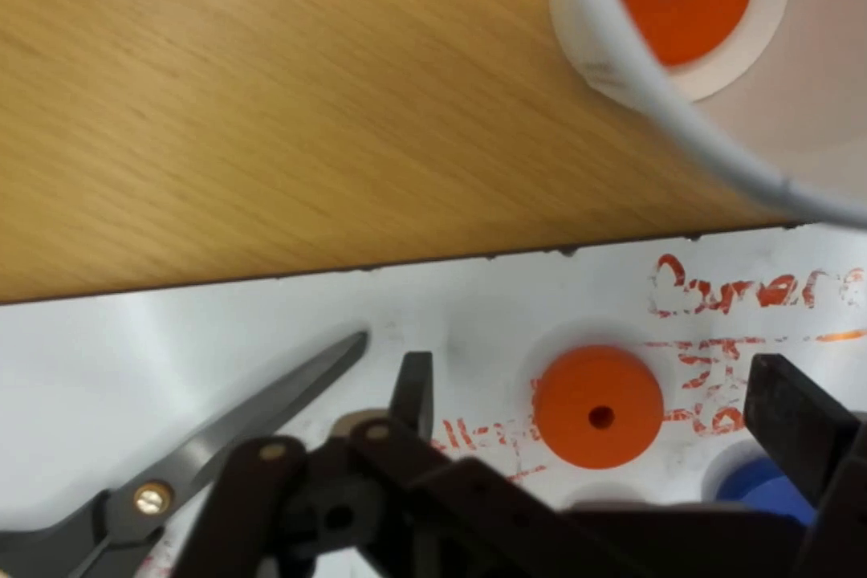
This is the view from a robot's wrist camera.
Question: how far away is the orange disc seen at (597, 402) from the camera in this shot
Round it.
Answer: approximately 7 inches

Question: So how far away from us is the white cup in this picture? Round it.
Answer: approximately 4 inches

